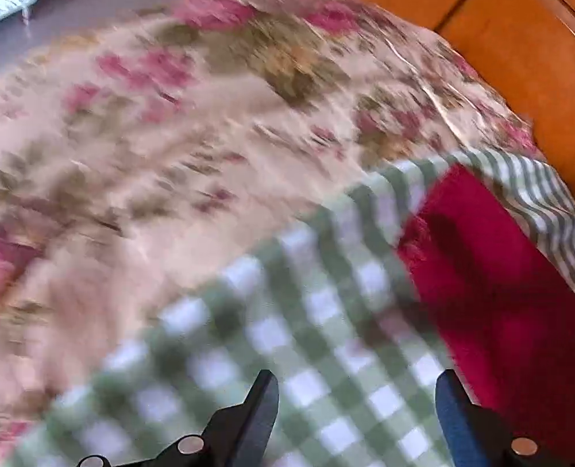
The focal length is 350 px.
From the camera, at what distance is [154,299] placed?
0.134 metres

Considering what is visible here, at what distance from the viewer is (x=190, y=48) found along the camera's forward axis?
0.188 m

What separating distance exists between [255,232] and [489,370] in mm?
147

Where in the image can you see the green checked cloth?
(332, 459)

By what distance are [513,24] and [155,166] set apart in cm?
45.2

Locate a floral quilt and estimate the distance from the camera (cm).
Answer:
(125,166), 15.1 cm

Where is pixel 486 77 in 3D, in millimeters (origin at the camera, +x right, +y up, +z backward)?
(253, 225, -393)

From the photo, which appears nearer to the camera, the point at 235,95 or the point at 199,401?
the point at 199,401

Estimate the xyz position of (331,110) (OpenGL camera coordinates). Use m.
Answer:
(0.024, 0.076, -0.205)

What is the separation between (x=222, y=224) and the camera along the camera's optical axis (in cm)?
15.5

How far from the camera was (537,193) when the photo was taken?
273 millimetres

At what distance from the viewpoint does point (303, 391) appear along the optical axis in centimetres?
13.7

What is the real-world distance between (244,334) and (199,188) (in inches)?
2.70

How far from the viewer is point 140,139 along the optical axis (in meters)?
0.159

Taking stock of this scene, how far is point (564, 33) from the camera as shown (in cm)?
27.9

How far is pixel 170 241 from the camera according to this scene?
0.477ft

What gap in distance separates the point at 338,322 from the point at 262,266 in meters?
0.043

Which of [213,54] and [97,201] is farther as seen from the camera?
[213,54]

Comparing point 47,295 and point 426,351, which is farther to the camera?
point 426,351
